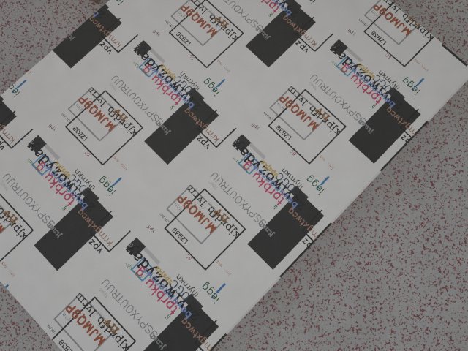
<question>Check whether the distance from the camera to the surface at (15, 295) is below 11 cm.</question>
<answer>no</answer>
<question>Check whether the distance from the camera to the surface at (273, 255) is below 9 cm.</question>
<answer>no</answer>
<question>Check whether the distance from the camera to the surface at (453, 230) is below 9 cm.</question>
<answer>no</answer>
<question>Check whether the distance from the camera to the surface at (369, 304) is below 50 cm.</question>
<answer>yes</answer>
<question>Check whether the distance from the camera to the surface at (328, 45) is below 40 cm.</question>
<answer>yes</answer>
